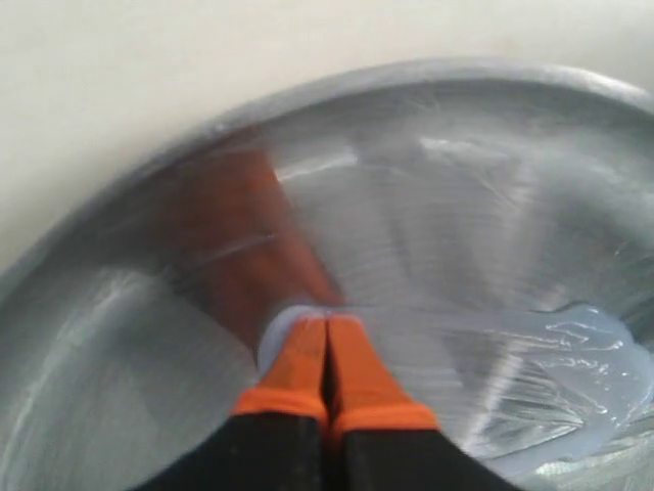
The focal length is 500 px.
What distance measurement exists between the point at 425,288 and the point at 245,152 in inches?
2.28

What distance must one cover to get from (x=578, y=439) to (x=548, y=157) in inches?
3.59

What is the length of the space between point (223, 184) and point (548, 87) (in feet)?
0.237

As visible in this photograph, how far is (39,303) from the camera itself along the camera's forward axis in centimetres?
10.2

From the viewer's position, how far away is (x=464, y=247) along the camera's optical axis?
12.8 cm

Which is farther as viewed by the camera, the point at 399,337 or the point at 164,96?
the point at 399,337

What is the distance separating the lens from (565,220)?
0.133 metres

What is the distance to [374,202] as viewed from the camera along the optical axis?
0.387ft

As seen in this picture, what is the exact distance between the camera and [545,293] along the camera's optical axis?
0.139 m

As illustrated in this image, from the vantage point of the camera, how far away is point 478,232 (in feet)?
0.420

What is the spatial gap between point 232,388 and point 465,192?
0.242 feet

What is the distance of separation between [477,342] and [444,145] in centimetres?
5.6

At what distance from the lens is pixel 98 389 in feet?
0.374

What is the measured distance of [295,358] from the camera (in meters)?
0.094

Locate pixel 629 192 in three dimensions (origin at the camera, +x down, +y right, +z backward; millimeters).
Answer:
(-8, 81, -134)

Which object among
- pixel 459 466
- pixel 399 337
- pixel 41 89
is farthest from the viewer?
pixel 399 337

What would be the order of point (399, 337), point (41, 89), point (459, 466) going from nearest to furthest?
point (459, 466) < point (41, 89) < point (399, 337)

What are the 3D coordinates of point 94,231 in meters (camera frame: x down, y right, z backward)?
(0.002, -0.046, -0.101)

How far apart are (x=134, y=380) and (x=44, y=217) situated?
0.041 metres

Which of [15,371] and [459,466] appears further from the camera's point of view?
[15,371]

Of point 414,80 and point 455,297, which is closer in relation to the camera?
point 414,80

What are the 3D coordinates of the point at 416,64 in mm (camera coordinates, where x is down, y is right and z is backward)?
(-32, 19, -102)

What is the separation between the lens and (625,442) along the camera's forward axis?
0.161 m
